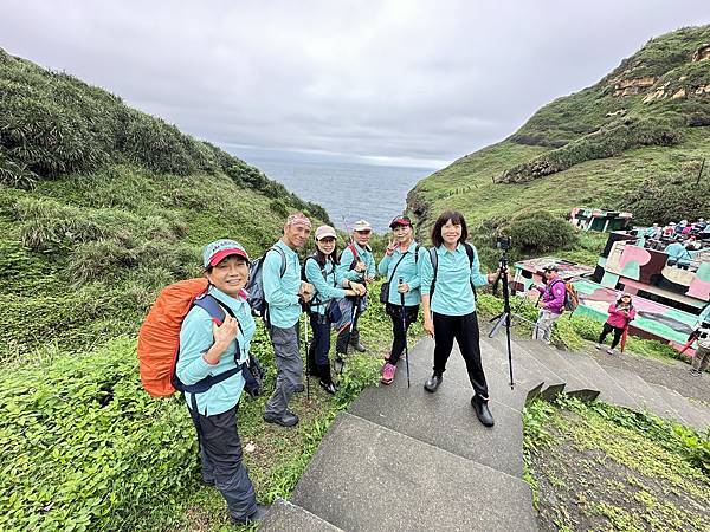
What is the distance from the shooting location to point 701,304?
482 inches

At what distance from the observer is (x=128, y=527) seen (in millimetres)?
2125

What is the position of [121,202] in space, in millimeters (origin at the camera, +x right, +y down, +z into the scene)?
(-6701, -1815, 8992)

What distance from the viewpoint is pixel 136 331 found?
15.8ft

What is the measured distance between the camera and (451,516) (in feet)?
7.18

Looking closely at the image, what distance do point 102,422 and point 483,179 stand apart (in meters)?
65.0

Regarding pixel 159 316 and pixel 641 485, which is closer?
pixel 159 316

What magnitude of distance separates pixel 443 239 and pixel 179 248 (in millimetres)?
6901

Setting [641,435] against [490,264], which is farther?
[490,264]

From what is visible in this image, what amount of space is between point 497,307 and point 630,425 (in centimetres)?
348

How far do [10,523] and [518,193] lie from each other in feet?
157

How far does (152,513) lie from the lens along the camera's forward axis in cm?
223

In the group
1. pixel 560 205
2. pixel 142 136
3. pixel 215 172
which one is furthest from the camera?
pixel 560 205

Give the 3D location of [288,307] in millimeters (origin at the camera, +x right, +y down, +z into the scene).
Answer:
(-615, 387, 2887)

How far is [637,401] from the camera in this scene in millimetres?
5188

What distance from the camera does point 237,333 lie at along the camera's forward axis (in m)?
1.97

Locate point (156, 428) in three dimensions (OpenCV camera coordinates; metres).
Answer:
(-1.66, 1.37, 2.63)

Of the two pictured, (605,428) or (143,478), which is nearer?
(143,478)

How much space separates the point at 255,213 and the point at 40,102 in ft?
22.5

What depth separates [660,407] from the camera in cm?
527

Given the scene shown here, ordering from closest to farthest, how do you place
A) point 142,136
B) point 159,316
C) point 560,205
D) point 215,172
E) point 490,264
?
point 159,316, point 142,136, point 215,172, point 490,264, point 560,205

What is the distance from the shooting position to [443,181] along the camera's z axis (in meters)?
68.6

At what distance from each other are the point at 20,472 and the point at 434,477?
298 cm
